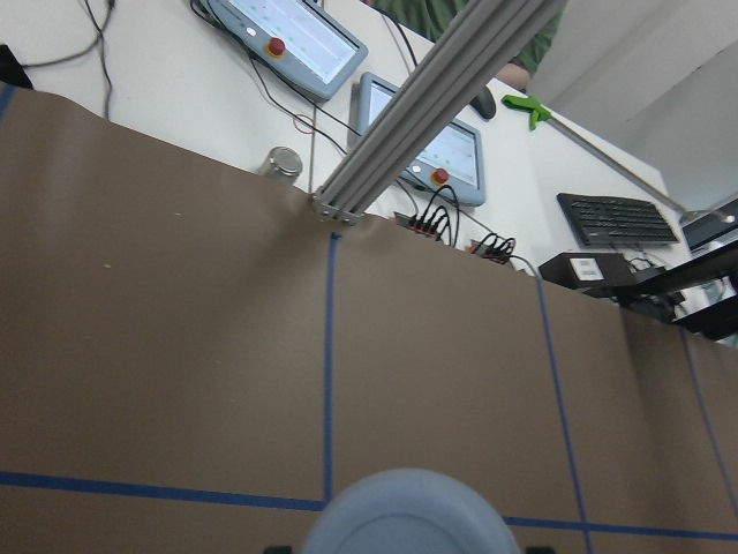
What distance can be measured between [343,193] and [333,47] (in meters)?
0.473

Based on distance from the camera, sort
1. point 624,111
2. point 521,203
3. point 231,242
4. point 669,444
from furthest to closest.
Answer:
point 624,111 > point 521,203 > point 669,444 > point 231,242

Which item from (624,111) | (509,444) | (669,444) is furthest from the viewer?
(624,111)

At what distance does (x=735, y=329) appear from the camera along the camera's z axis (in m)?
1.218

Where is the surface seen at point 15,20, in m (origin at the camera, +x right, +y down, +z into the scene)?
(-0.488, -0.358, 0.733)

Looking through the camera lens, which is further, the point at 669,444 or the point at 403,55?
the point at 403,55

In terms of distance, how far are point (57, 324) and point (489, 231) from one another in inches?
30.67

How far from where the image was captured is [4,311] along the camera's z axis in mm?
489

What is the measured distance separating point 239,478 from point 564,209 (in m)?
1.010

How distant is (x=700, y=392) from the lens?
3.413 ft

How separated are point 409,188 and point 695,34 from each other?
5.731 ft

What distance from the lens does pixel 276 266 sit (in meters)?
0.663

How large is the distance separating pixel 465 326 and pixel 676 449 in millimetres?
469

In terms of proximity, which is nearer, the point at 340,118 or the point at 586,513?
the point at 586,513

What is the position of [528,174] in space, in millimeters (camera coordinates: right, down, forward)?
(371, -243, 1246)

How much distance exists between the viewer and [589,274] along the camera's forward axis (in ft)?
3.603

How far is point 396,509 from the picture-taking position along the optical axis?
0.193 meters

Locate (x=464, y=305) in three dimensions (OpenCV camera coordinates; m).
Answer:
(0.143, 0.039, 0.807)

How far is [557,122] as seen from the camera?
1.439m

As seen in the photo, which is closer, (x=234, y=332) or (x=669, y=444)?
(x=234, y=332)

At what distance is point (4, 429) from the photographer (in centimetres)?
45.1

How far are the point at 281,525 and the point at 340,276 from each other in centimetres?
30.9

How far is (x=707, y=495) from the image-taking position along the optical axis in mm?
910
